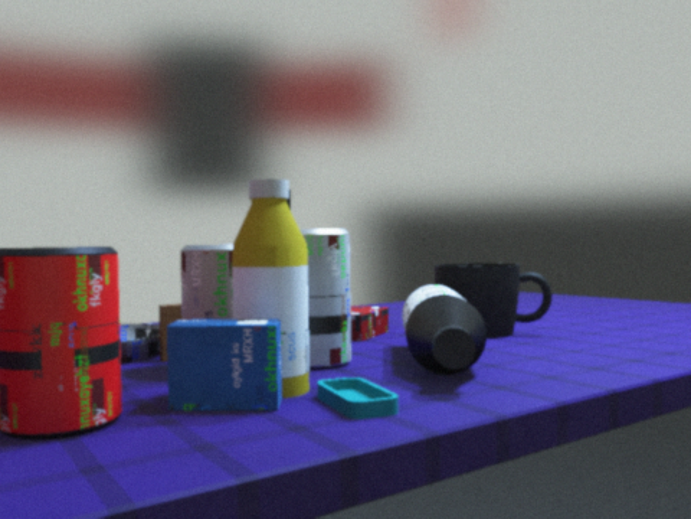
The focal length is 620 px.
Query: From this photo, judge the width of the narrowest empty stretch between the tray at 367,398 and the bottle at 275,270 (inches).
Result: 0.5
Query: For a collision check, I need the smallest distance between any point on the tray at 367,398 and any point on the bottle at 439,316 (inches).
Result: 2.0
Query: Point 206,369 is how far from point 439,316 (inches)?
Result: 7.4
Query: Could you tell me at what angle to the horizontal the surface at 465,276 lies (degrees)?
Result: 89
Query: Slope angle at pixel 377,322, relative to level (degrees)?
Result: 90
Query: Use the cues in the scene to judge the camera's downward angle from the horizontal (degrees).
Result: 2
